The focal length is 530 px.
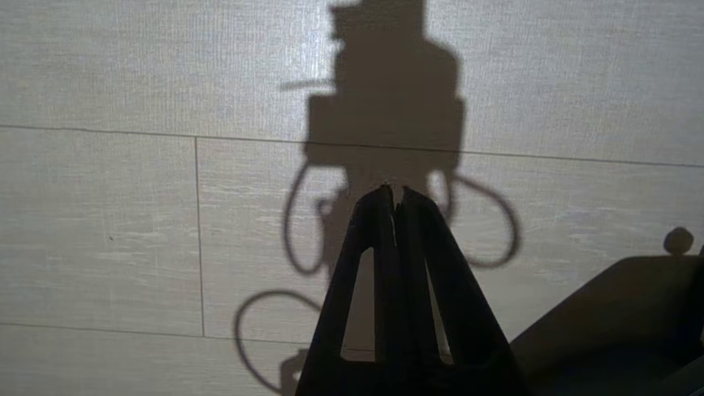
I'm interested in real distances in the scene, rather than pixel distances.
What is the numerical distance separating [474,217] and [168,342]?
32.1 cm

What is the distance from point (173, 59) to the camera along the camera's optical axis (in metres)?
0.436

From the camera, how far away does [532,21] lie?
0.426 meters

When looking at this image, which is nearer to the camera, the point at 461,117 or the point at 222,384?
the point at 461,117

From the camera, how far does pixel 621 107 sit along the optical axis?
17.49 inches

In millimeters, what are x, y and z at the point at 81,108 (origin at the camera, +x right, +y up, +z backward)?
(-232, 76, -448)

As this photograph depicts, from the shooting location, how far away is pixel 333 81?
0.440 metres

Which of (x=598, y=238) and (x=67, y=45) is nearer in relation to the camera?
(x=67, y=45)

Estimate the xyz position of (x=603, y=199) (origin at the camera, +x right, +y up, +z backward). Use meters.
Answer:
(0.222, -0.002, -0.466)

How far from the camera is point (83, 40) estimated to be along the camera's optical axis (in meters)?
0.433

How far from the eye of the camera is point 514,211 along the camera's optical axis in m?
0.470

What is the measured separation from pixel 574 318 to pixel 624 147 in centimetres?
16.6

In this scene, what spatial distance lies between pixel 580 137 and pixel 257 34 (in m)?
0.284

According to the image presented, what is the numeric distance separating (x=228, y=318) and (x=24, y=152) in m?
0.235

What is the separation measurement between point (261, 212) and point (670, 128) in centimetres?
36.0

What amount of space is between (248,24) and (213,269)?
0.721 ft

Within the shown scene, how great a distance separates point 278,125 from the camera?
0.450m

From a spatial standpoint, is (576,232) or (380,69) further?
(576,232)

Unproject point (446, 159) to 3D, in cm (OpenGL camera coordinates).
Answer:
(8.1, 3.3, -45.7)

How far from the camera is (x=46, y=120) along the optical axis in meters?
0.451

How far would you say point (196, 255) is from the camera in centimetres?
48.3
